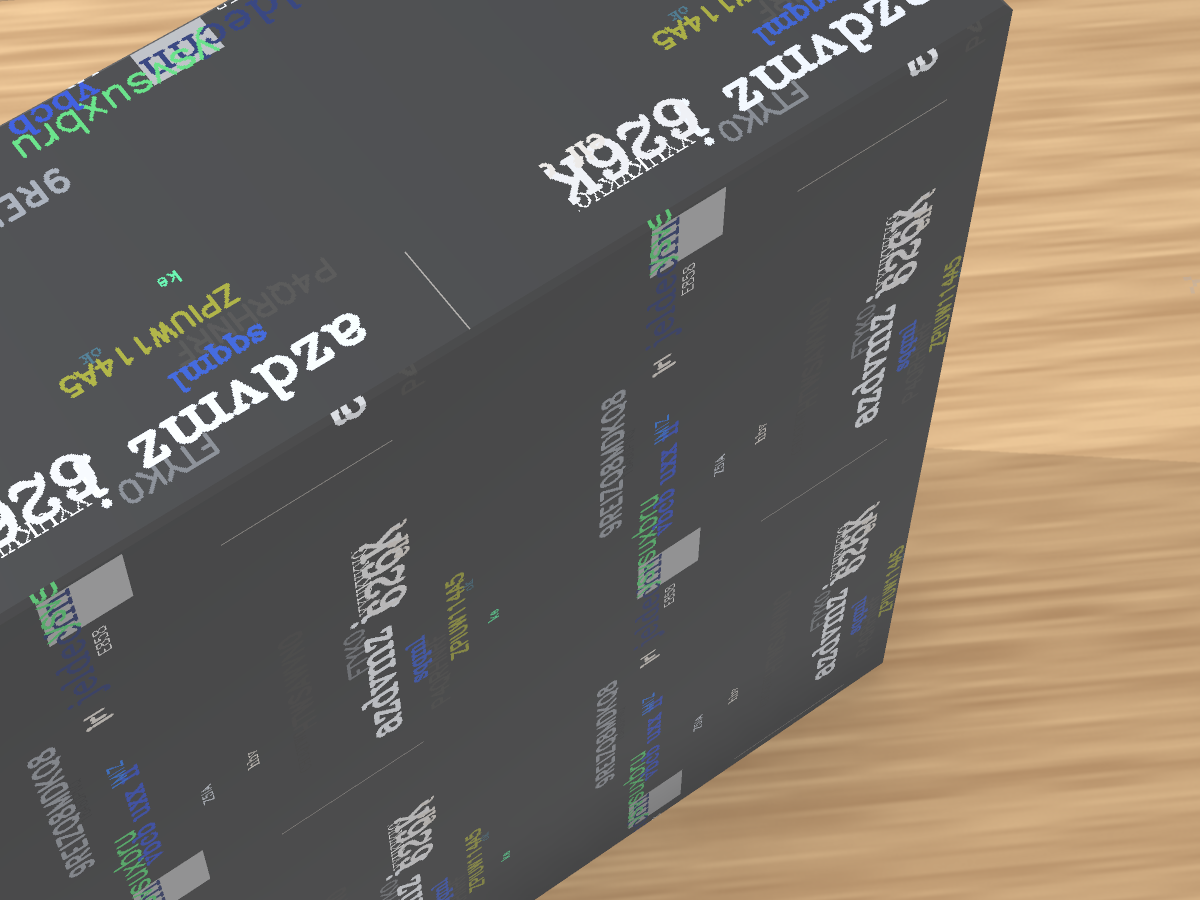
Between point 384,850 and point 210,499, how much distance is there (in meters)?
0.127

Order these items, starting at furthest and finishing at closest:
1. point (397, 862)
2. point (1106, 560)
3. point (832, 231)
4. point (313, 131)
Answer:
1. point (1106, 560)
2. point (397, 862)
3. point (832, 231)
4. point (313, 131)

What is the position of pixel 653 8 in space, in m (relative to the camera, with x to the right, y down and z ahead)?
(0.007, -0.056, 0.383)

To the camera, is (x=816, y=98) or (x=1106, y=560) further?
(x=1106, y=560)

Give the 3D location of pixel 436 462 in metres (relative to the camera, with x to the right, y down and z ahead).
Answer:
(-0.020, 0.002, 0.377)

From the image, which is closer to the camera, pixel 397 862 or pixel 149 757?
pixel 149 757

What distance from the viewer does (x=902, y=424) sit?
0.466 meters

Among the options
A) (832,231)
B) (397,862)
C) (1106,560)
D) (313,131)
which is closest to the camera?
(313,131)

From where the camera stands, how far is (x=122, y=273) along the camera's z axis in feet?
1.189

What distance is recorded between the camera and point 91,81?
377 mm

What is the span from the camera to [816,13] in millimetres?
383

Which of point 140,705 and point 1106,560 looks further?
point 1106,560

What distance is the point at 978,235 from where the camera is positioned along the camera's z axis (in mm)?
595

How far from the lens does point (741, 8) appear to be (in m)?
0.383

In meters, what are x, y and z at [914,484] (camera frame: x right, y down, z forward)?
(0.051, 0.006, 0.489)

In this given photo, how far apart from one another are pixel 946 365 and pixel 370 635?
0.206 m

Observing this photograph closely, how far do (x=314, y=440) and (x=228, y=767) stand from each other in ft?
0.228

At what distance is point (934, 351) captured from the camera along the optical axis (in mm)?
453

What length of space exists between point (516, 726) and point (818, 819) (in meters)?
0.092

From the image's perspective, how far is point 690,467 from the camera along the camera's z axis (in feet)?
1.403

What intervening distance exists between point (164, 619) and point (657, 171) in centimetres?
8.1

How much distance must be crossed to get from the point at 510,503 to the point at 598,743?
0.316ft

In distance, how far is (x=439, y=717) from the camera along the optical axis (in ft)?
1.436
